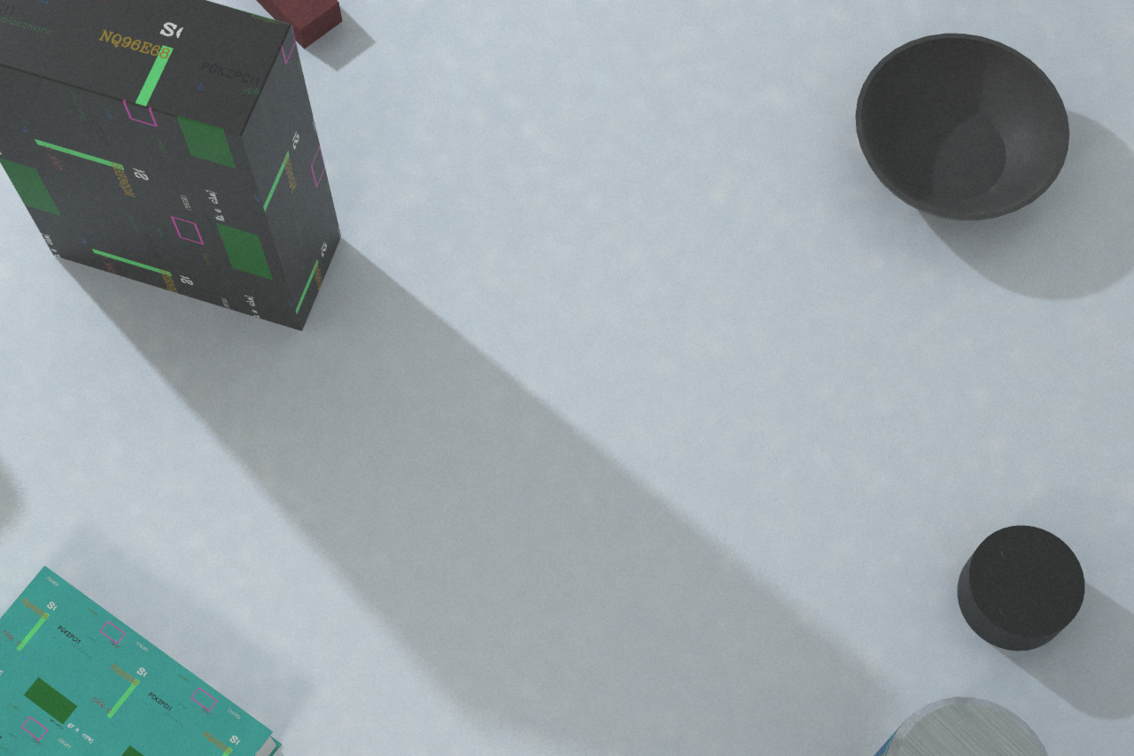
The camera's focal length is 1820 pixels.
Jaw opening for the cap, in inches? Digits only.

2.5

Distance of the cap at (x=1021, y=588) relative to the bowl at (x=962, y=127), in inches? Digits only.

10.9

Is the bowl small enough across to fit a 9 inches opening?

Yes

